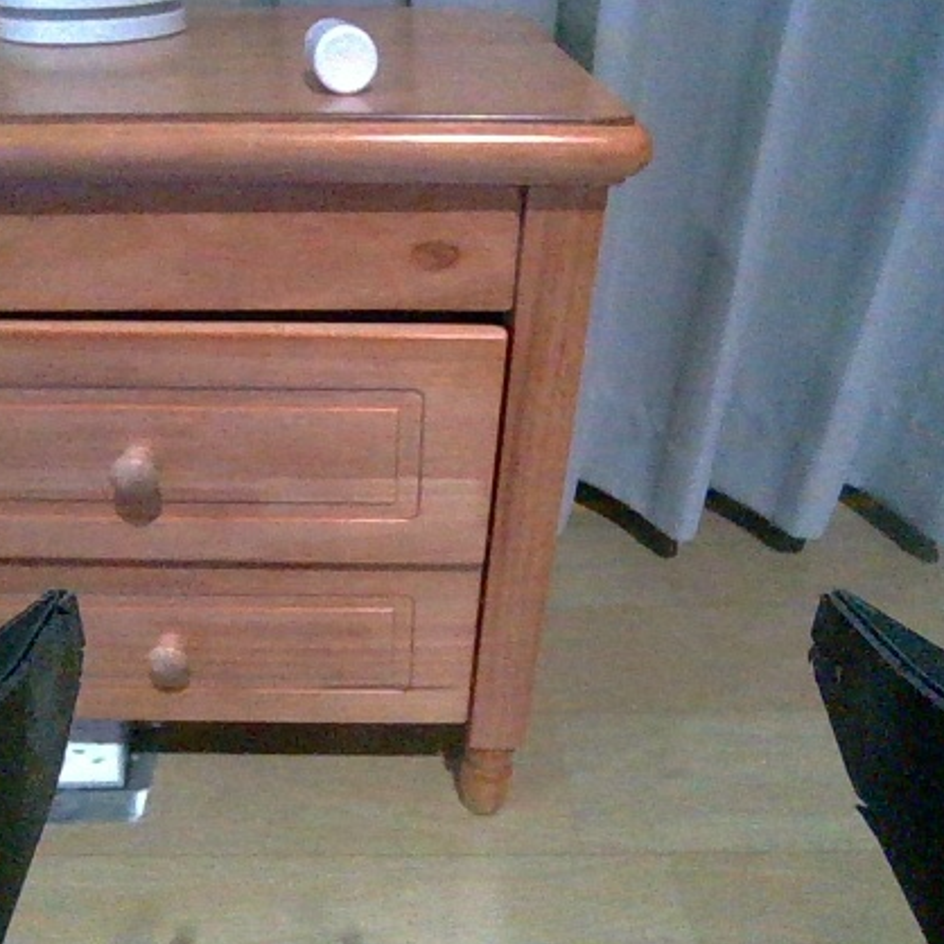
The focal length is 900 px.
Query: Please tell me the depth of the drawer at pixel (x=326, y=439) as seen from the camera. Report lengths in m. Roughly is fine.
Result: approximately 0.47 meters
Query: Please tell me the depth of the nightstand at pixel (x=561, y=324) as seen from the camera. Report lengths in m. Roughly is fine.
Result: approximately 0.44 meters
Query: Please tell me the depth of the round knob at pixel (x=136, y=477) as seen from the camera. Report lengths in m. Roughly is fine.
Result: approximately 0.47 meters
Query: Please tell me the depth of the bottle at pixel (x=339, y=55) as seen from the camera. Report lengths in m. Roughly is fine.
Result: approximately 0.42 meters
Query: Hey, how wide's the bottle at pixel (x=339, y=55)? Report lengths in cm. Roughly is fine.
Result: approximately 3 centimeters
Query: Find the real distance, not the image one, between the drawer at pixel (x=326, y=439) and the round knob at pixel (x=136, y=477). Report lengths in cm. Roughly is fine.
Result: approximately 10 centimeters
